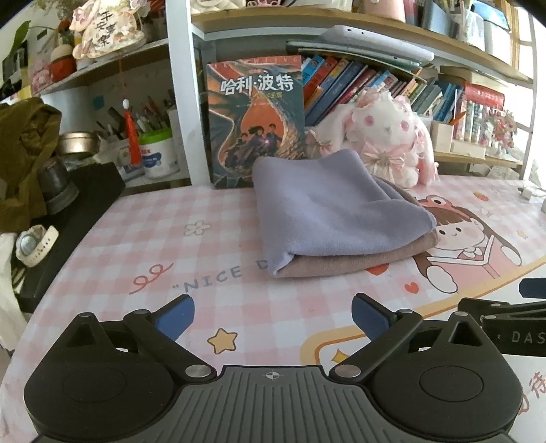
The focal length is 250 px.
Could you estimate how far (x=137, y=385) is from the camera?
49 millimetres

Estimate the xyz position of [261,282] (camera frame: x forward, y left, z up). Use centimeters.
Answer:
(25.1, 1.2, -4.7)

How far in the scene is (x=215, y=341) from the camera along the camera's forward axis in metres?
0.20

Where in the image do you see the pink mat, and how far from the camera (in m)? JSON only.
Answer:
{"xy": [170, 245], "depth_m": 0.311}

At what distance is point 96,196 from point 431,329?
0.51 metres

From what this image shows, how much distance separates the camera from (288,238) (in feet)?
0.74

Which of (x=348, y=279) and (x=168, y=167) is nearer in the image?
(x=348, y=279)

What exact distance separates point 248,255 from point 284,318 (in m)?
0.10

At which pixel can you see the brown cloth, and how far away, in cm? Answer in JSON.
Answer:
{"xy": [341, 260], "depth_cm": 24.3}

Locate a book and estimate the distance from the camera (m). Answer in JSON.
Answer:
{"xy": [256, 119], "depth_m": 0.387}

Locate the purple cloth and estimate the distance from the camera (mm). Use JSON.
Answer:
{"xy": [327, 211], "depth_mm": 267}

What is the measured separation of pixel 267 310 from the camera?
22.1cm

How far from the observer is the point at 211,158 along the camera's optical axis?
443 millimetres

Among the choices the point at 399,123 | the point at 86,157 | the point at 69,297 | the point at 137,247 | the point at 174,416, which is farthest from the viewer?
the point at 86,157

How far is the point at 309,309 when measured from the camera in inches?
8.65

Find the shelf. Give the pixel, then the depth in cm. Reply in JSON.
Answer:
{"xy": [318, 19], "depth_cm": 34.1}

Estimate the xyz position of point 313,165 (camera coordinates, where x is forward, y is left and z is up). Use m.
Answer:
(0.374, -0.060, 0.106)

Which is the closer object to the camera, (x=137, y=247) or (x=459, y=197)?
(x=137, y=247)

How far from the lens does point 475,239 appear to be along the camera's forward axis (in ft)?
0.93

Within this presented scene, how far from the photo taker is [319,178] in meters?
0.34

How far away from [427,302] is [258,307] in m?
0.17

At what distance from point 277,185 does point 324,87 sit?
1.015 feet
